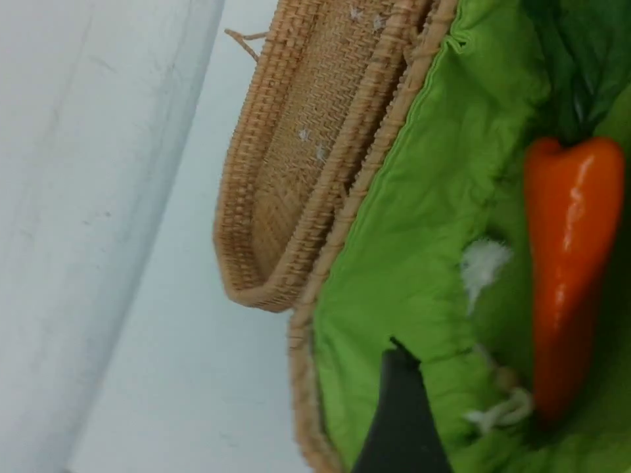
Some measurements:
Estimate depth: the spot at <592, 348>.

Estimated at 23.8 centimeters.

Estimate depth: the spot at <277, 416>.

Estimated at 42.9 centimeters.

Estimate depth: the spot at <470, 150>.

Estimated at 25.5 centimeters.

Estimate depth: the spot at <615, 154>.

Estimated at 22.7 centimeters.

